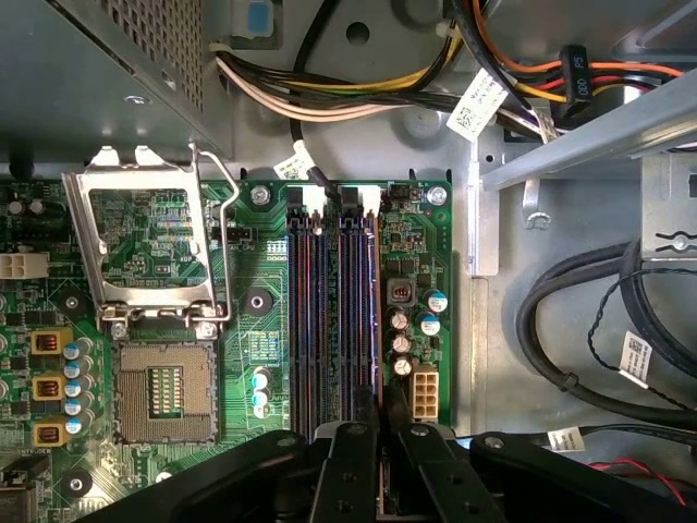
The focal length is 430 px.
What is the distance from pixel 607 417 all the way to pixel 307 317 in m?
0.144

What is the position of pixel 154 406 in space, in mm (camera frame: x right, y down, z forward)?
(-80, 58, 176)

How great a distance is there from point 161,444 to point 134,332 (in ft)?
0.156

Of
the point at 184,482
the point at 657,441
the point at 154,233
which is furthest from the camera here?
the point at 657,441

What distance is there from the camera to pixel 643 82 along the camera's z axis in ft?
0.542

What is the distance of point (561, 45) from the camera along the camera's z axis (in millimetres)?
157

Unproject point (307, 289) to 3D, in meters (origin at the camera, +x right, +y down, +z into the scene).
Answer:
(-0.017, 0.009, 0.173)

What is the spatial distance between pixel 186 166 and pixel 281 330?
7.3cm

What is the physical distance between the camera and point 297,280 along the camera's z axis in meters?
0.173

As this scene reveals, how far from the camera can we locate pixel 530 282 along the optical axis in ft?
0.643

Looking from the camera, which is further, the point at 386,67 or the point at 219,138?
the point at 386,67

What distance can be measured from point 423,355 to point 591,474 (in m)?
0.092

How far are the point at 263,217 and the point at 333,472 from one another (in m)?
0.110

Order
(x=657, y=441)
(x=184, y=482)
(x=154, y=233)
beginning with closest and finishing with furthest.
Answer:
1. (x=184, y=482)
2. (x=154, y=233)
3. (x=657, y=441)

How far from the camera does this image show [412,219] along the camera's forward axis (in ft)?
0.586

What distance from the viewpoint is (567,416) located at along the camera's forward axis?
0.647 ft

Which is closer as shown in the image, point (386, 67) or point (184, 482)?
point (184, 482)

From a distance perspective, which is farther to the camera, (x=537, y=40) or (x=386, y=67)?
(x=386, y=67)

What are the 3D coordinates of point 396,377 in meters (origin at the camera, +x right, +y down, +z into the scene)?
(0.019, 0.045, 0.174)

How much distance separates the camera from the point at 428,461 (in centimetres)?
9.9

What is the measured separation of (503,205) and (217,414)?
0.503 ft

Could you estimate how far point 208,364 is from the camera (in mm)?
175

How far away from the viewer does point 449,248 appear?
180mm
